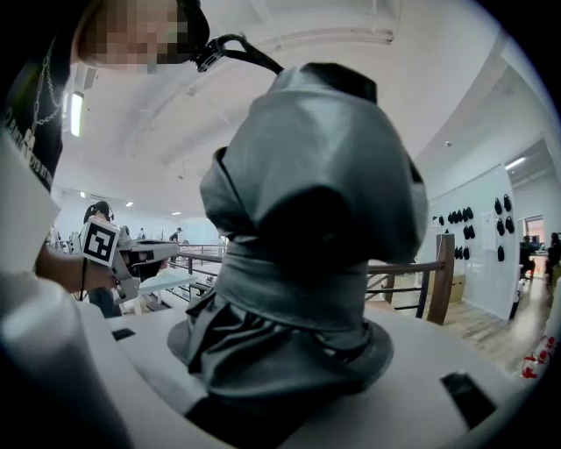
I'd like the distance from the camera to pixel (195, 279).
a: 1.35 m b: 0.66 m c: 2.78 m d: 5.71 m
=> a: 1.35 m
